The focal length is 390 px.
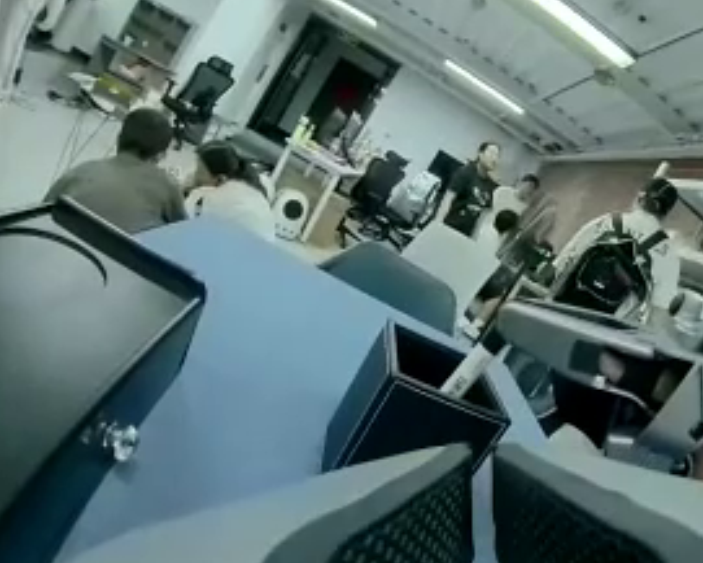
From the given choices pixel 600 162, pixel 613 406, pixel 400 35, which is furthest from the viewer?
pixel 400 35

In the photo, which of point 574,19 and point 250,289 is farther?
point 574,19

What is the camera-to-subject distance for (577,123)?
13.587ft

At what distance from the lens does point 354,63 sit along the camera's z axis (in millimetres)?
4821

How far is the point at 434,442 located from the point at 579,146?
5215 millimetres

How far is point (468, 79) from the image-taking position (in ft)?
14.27

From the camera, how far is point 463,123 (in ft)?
15.19

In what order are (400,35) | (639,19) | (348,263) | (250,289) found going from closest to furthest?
(250,289) < (348,263) < (639,19) < (400,35)

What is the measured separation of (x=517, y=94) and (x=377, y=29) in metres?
2.01

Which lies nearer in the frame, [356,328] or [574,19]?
[356,328]

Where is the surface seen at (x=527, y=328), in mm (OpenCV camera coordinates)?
(102, 29, 213)

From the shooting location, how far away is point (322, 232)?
11.791ft

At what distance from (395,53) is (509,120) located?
173.7cm

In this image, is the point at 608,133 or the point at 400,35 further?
the point at 400,35

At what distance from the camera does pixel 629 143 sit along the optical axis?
3445mm

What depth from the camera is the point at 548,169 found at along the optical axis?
4.62 meters

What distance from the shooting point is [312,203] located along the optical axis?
3.56m

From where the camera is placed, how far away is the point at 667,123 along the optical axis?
260.6 cm

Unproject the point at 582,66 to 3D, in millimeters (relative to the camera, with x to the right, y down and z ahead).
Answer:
(2147, -2150, 3030)

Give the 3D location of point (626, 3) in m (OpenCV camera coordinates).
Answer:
(1.769, -1.961, 1.860)

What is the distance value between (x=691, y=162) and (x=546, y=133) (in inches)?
83.94

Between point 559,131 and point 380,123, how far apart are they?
232.8 cm

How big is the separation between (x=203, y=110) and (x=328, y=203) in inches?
89.67
